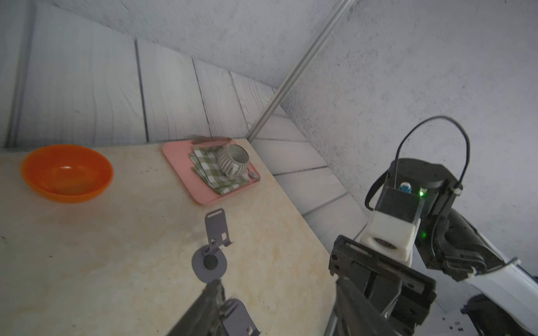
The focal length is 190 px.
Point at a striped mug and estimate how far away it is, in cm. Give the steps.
Pixel: (232, 159)
Opposite edges: (223, 147), (243, 173)
Size in pixels = sqrt((243 - 223)**2 + (173 - 147)**2) = 33 px
True size ~ 10.2 cm
Depth = focal length * true size / size in pixels = 190 * 10.2 / 33 = 58.7 cm
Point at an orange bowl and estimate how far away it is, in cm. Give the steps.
Pixel: (68, 173)
Opposite edges: (67, 144), (67, 202)
Size in pixels = 202 - 144 = 58 px
True size ~ 10.4 cm
Depth = focal length * true size / size in pixels = 190 * 10.4 / 58 = 34.1 cm
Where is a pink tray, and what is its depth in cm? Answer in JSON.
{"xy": [176, 151], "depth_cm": 57.2}
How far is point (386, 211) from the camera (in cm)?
15.0
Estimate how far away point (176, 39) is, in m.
0.423
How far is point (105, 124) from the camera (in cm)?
43.1
